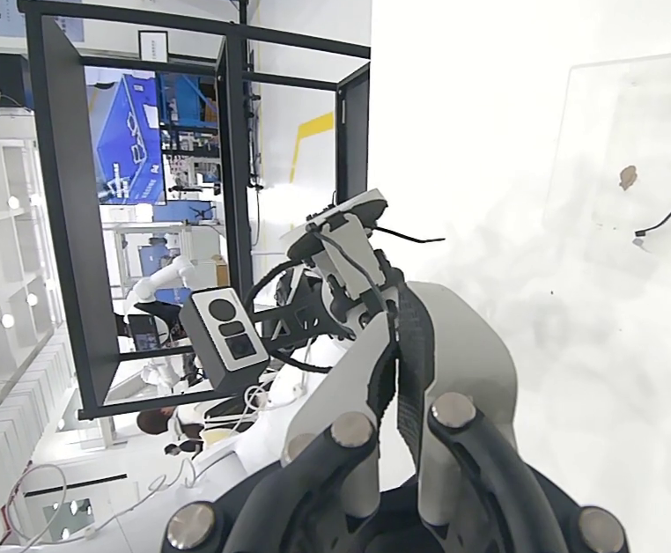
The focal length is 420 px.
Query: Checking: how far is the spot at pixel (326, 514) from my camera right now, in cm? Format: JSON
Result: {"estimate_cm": 7.5}
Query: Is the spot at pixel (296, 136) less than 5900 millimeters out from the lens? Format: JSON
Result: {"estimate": true}
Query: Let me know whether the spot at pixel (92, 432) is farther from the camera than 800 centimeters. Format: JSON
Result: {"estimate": false}
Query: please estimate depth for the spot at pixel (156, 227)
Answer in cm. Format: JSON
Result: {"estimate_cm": 412.2}
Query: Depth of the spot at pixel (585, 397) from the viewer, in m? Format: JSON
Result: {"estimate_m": 0.273}
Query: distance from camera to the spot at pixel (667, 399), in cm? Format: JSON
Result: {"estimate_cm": 21.4}
